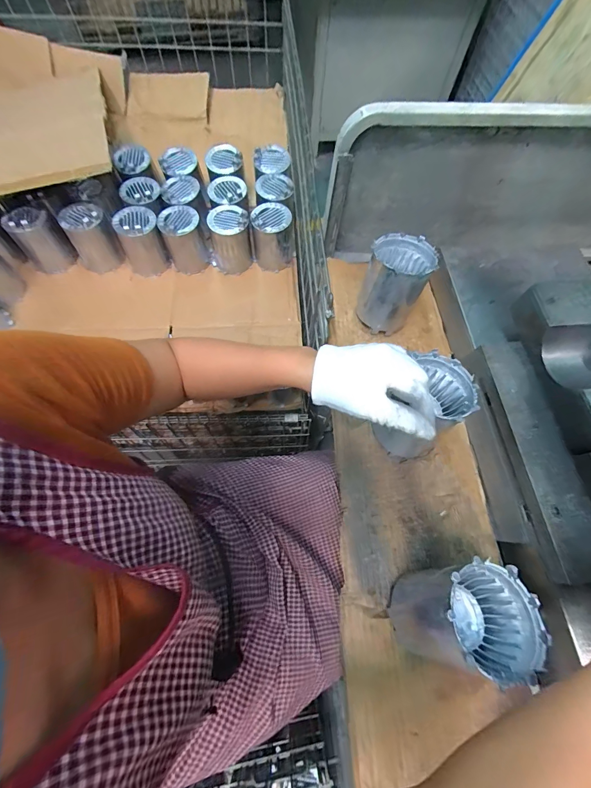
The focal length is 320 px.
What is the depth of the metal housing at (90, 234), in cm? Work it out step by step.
Opposite edges: (73, 204), (112, 271)
Real size ~ 17.6 cm
Size in the image = sqrt((112 - 73)**2 + (271 - 204)**2) = 78 px
Distance from the camera = focal length * real size / size in the image = 320 * 17.6 / 78 = 72.2 cm
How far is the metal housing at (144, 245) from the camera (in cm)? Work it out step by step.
Opposite edges: (127, 206), (158, 276)
Real size ~ 17.4 cm
Size in the image = sqrt((158 - 127)**2 + (276 - 206)**2) = 77 px
Distance from the camera = focal length * real size / size in the image = 320 * 17.4 / 77 = 72.3 cm
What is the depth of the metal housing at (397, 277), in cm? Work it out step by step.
Opposite edges: (420, 236), (366, 327)
Real size ~ 16.9 cm
Size in the image = sqrt((420 - 366)**2 + (327 - 236)**2) = 106 px
Distance from the camera = focal length * real size / size in the image = 320 * 16.9 / 106 = 51.0 cm
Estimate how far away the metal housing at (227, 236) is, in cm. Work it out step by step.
Opposite edges: (226, 204), (233, 275)
Real size ~ 16.2 cm
Size in the image = sqrt((233 - 226)**2 + (275 - 204)**2) = 71 px
Distance from the camera = focal length * real size / size in the image = 320 * 16.2 / 71 = 73.0 cm
